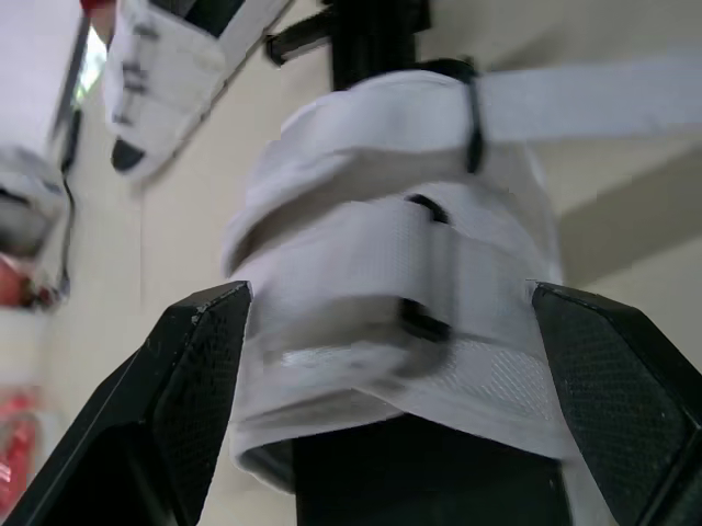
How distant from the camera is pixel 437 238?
96 millimetres

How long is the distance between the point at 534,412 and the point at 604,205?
0.266 feet

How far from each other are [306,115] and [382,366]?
0.081 metres

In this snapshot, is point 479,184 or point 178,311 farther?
point 479,184

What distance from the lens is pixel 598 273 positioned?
0.427 feet

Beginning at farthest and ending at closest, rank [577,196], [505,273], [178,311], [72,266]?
[72,266] → [577,196] → [505,273] → [178,311]

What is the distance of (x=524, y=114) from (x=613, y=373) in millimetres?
64

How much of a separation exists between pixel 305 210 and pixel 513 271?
0.054 m

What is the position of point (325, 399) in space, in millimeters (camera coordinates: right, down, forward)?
(-6, 30, 96)

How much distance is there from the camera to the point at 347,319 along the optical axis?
91 millimetres

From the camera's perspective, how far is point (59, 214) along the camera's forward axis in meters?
0.489

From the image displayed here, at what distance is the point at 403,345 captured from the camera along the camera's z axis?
3.49 inches

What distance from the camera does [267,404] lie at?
99 mm

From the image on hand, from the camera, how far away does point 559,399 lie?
88 mm

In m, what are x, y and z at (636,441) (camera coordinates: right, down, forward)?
(0.043, 0.027, 0.064)

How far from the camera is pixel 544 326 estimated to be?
0.309 ft

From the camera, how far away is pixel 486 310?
0.094 m

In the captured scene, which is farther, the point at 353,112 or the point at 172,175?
the point at 172,175

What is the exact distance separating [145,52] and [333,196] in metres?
0.272

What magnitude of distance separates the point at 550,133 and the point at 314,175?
0.058 m

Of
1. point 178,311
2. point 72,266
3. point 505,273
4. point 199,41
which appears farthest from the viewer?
point 72,266

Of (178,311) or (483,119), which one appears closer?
(178,311)

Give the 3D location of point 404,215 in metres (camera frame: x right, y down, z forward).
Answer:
(0.011, -0.011, 0.095)
